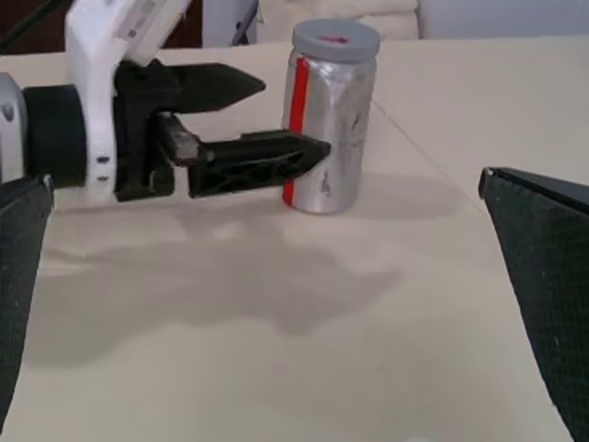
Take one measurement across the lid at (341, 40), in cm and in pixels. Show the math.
Actual span ≈ 4.9 cm
Endpoints: (293, 36), (380, 44)
Apparent span = sqrt((380 - 293)^2 + (44 - 36)^2) = 87 px
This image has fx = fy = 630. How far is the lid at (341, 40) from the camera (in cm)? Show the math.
Depth = focal length * actual span / apparent span = 630 * 4.9 / 87 = 35.5 cm
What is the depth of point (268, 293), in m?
0.33
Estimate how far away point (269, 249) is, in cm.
36.3
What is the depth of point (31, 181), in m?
0.10
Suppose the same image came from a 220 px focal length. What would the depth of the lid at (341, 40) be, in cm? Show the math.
Depth = focal length * actual span / apparent span = 220 * 4.9 / 87 = 12.4 cm
